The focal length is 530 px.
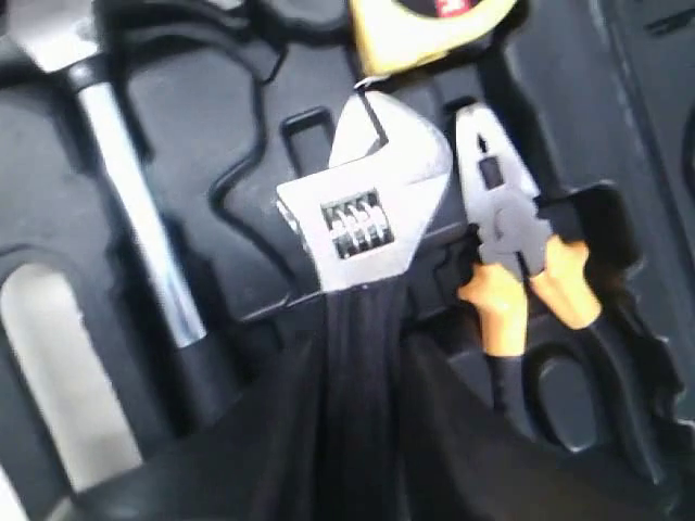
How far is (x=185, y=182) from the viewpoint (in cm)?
16.7

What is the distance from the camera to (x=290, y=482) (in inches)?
2.47

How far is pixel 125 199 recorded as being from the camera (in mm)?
164

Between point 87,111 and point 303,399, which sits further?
point 87,111

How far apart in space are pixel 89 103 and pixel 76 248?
0.04m

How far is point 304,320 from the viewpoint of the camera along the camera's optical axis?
0.600 ft

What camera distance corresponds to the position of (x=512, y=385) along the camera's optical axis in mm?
186

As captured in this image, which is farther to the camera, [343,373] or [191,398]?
[191,398]

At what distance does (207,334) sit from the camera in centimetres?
16.8

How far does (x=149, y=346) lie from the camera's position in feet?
0.55

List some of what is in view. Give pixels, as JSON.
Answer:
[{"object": "adjustable wrench", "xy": [364, 217]}]

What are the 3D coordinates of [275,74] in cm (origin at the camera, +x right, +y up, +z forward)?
(-2.3, 5.3, 17.1)

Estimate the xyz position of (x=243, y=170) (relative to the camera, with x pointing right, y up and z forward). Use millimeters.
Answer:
(-33, 22, 170)

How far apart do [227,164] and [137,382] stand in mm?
72

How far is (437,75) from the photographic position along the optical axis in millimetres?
179

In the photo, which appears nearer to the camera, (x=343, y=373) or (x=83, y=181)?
(x=343, y=373)

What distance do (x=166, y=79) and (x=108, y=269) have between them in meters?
0.06
